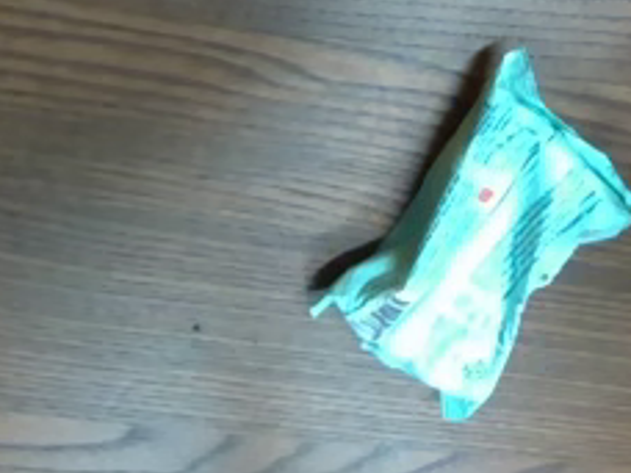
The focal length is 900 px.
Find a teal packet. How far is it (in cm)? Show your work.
Location: (524, 195)
Edge pixels: (394, 366), (577, 133)
Size in the image = √((577 − 394)² + (366 − 133)²) = 296 px
True size ≈ 11.0 cm
Distance = focal length × true size ÷ size in the image = 900 × 11.0 ÷ 296 = 33.4 cm
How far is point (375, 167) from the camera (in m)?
0.34
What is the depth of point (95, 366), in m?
0.35
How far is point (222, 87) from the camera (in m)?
0.32
